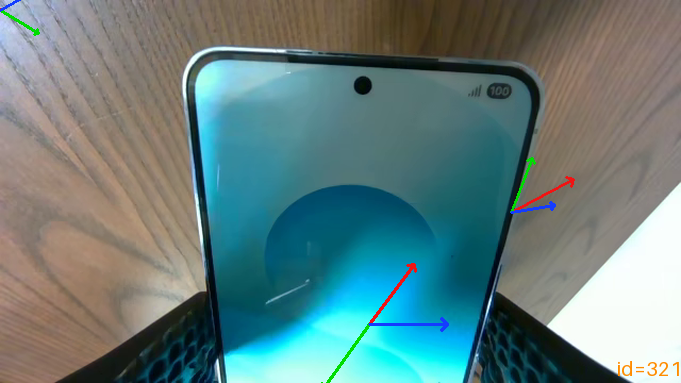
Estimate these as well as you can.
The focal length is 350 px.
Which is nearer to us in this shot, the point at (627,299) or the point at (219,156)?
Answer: point at (219,156)
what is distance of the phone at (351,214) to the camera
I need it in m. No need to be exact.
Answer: 0.08
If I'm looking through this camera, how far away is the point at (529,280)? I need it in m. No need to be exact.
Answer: 0.50
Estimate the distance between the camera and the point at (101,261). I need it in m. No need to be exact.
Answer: 0.23
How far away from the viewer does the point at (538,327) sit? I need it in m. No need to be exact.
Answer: 0.07
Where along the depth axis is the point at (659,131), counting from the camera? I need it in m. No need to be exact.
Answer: 0.30
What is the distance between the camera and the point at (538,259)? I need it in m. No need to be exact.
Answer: 0.44
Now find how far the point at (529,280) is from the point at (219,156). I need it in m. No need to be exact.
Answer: 0.53
